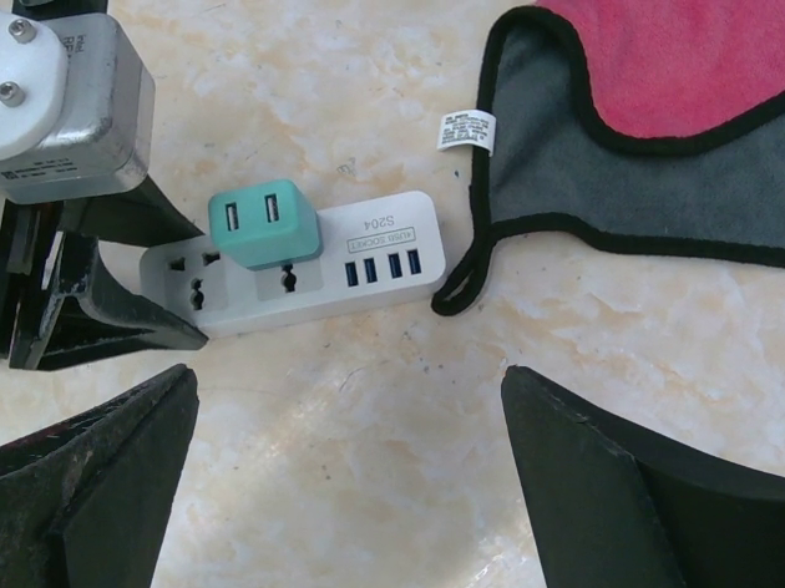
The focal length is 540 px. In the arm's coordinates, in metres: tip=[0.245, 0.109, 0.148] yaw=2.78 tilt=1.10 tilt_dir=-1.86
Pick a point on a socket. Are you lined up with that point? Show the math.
Socket: at (379, 267)
Going straight down, the gripper lands at: (391, 400)
Gap right in the image: about -0.003 m
Gap up in the image: about 0.063 m
Image right, in the arm's axes = (cos(yaw), sin(yaw)) = (cos(2.78), sin(2.78)) = (-0.935, 0.354)
Image up, in the arm's axes = (-sin(yaw), cos(yaw)) = (-0.354, -0.935)
Move = gap right * image right + gap up * image up = -0.003 * (-0.935, 0.354) + 0.063 * (-0.354, -0.935) = (-0.019, -0.060) m
New position = tip + move = (0.245, 0.109) + (-0.019, -0.060) = (0.226, 0.049) m
Distance to move = sqrt((-0.019)^2 + (-0.060)^2) = 0.063 m
Lined up (within 0.02 m)? 0.063 >= 0.02, so no
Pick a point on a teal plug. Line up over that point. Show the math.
Teal plug: at (262, 217)
Going straight down, the gripper lands at: (391, 400)
Gap right in the image: about -0.048 m
Gap up in the image: about 0.073 m
Image right, in the arm's axes = (cos(yaw), sin(yaw)) = (cos(2.78), sin(2.78)) = (-0.935, 0.354)
Image up, in the arm's axes = (-sin(yaw), cos(yaw)) = (-0.354, -0.935)
Move = gap right * image right + gap up * image up = -0.048 * (-0.935, 0.354) + 0.073 * (-0.354, -0.935) = (0.019, -0.085) m
New position = tip + move = (0.245, 0.109) + (0.019, -0.085) = (0.264, 0.024) m
Distance to move = sqrt(0.019^2 + (-0.085)^2) = 0.087 m
Lined up before the move (within 0.02 m)? 0.087 >= 0.02, so no
